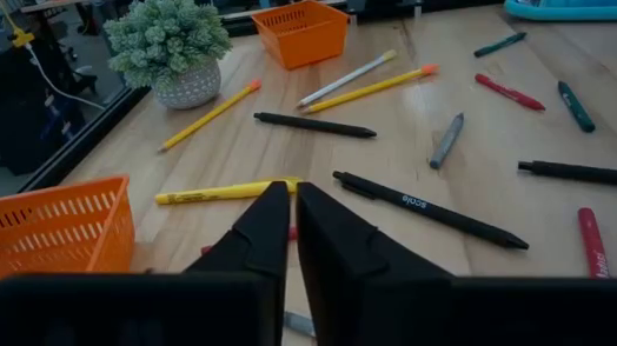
> What is the distance that the fingertips are from the yellow highlighter at pixel 227,192?
A: 23.0 cm B: 49.3 cm
A
> Forward distance along the tool axis, fingertips to the orange bin at pixel 3,239?
A: 16.6 cm B: 7.6 cm
A
> What lateral correction lines the TCP up with the orange bin at pixel 3,239?
A: 22.4 cm right B: 22.4 cm left
B
> In camera terms, does the TCP go up or down to point at the orange bin at pixel 3,239?
A: up B: down
B
